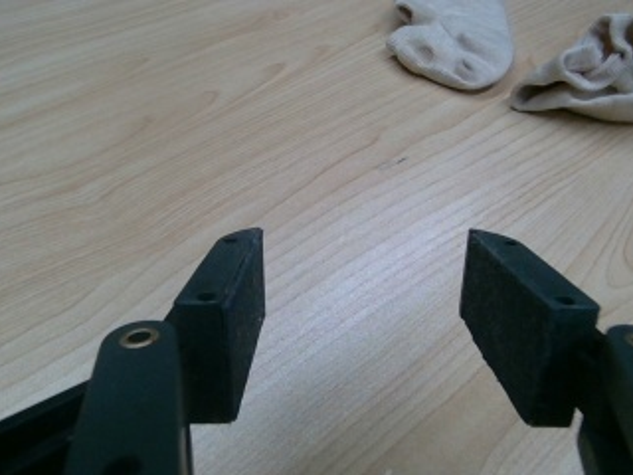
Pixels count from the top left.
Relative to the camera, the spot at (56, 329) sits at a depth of 16.7 centimeters.
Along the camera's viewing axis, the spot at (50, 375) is 15.6 centimeters out.
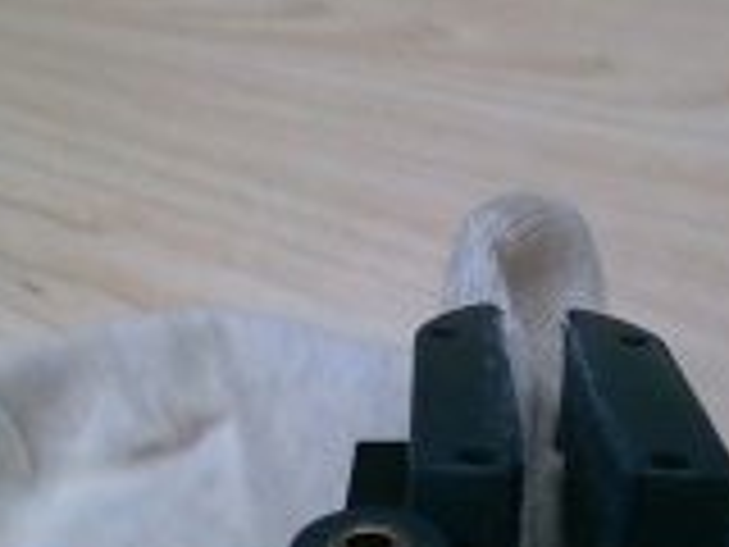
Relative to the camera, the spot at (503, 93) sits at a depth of 24.4 centimeters.
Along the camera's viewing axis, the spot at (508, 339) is 9.9 centimeters out.
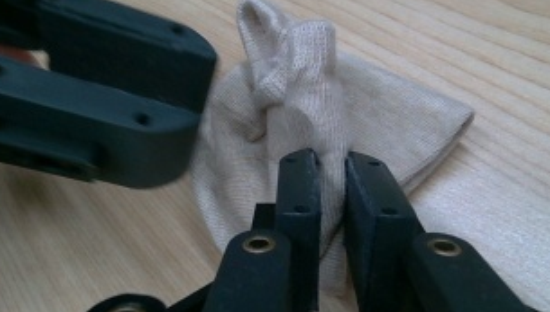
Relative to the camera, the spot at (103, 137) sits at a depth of 8.6 centimeters.
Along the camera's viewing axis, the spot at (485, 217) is 10.4 centimeters out.
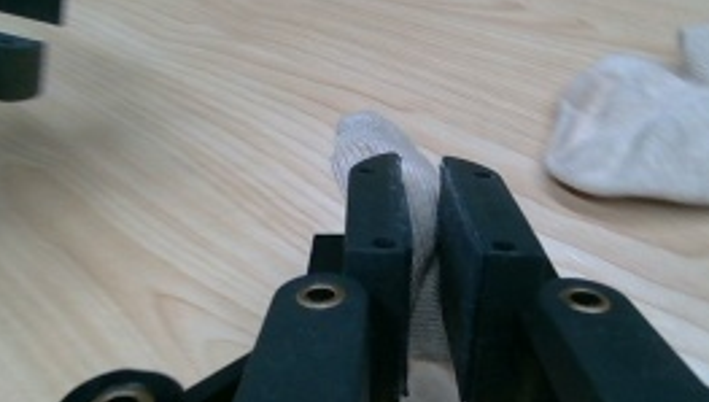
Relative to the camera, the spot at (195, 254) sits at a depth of 22.6 centimeters.
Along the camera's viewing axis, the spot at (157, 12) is 36.0 centimeters out.
